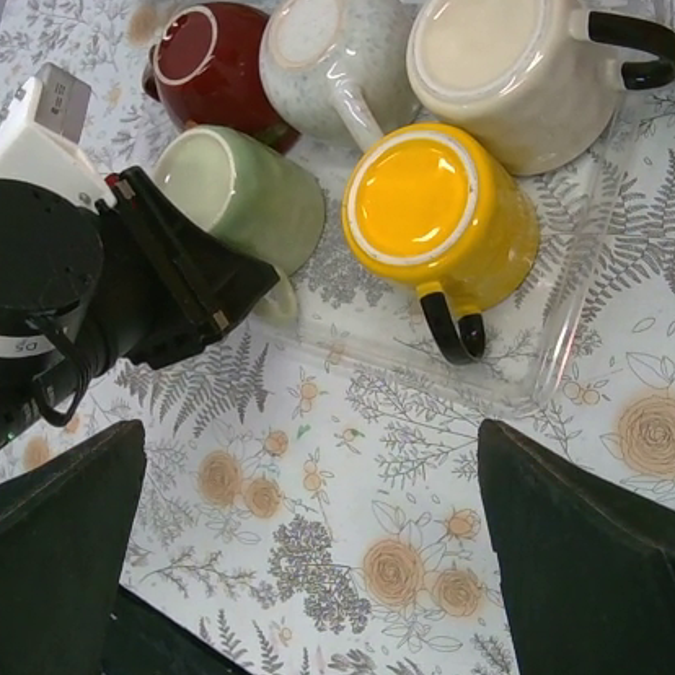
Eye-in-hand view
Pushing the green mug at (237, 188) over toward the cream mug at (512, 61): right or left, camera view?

Right.

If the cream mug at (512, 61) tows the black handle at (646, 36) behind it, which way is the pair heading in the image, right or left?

Left.

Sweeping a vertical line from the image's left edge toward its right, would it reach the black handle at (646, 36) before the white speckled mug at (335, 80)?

No.

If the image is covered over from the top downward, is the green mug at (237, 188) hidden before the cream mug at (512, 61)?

No.

